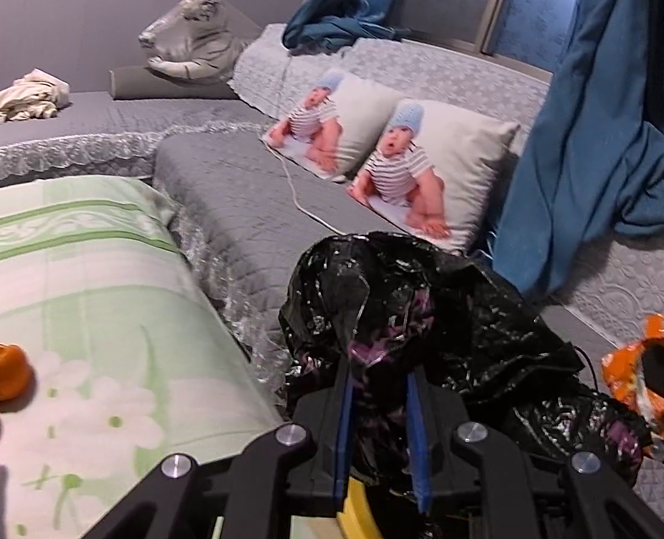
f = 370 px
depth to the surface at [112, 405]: 22 centimetres
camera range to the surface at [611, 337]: 73 centimetres
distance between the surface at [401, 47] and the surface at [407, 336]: 145 centimetres
